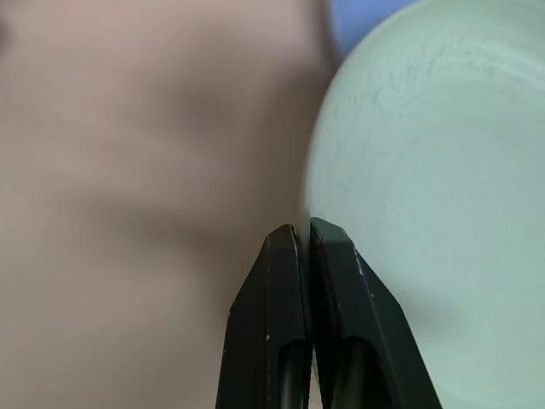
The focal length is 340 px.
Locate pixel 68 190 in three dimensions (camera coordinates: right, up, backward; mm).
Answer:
(-76, 5, -128)

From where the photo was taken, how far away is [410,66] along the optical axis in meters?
0.135

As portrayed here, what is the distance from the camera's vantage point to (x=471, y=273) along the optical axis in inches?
5.02

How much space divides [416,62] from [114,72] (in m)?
0.126

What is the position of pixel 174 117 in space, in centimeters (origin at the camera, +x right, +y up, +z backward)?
(-4.0, 3.8, -14.5)

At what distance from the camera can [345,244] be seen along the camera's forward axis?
3.03 inches

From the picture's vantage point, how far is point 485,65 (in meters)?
0.150

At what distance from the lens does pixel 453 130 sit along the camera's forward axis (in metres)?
0.142

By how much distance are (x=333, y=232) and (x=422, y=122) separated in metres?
0.084

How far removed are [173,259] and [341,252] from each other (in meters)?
0.078

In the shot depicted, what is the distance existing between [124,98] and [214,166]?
0.155 feet

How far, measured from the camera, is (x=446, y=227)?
128mm

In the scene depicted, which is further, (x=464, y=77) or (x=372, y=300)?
(x=464, y=77)

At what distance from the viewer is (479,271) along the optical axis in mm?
128

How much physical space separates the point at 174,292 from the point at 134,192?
4.3 centimetres

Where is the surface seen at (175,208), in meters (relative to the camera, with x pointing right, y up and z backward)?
(-0.037, -0.002, -0.136)

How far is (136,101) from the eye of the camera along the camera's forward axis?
0.142 m

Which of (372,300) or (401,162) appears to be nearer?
(372,300)

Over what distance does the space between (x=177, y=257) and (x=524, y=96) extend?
0.173 meters

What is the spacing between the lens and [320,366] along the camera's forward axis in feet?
0.233

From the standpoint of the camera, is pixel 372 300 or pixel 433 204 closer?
pixel 372 300
